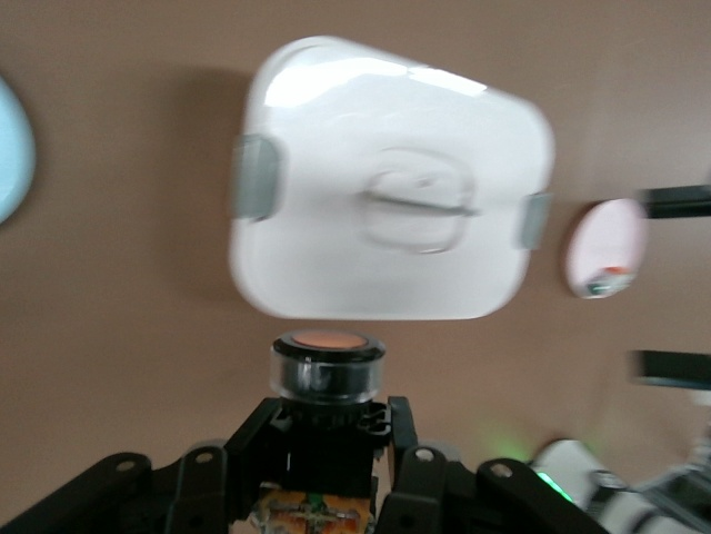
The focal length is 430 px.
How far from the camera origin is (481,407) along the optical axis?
0.769 m

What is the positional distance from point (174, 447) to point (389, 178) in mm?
428

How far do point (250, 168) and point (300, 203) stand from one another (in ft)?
0.164

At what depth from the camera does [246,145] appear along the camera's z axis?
0.329m

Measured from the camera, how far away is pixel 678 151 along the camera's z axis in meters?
0.809

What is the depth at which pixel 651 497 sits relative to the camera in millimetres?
754

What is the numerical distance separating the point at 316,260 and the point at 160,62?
255mm

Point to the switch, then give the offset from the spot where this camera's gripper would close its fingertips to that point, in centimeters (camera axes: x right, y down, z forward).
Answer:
(329, 356), offset (0.1, -3.7, -3.4)

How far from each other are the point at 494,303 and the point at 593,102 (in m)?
0.417

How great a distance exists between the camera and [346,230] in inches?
15.22

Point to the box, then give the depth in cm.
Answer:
(388, 239), 40.9 cm

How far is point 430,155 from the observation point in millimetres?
403

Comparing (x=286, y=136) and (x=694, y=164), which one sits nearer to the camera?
(x=286, y=136)

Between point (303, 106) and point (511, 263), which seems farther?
point (511, 263)

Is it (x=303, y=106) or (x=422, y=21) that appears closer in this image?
(x=303, y=106)

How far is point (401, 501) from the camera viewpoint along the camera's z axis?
3.56 inches

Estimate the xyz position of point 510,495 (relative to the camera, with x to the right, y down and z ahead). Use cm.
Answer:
(3.5, 5.2, 9.9)

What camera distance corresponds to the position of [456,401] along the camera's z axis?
2.414ft

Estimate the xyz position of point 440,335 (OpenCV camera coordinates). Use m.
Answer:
(0.128, 0.100, 0.678)
